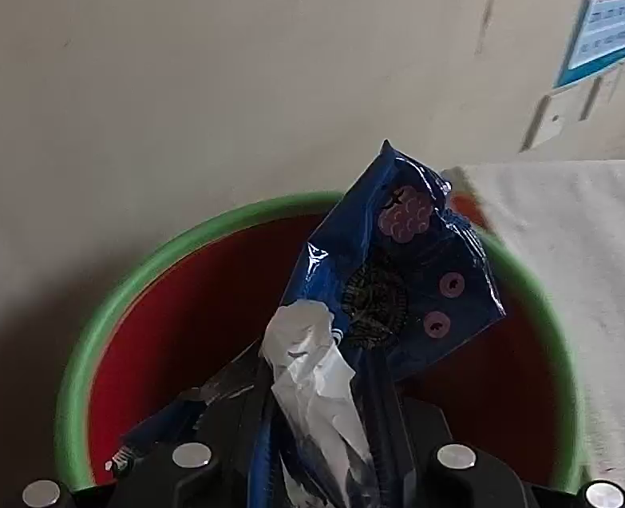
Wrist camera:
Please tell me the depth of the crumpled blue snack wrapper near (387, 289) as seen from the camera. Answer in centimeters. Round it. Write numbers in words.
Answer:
Thirteen centimetres.
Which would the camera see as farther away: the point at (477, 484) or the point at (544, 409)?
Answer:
The point at (544, 409).
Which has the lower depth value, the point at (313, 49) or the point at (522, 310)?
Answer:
The point at (522, 310).
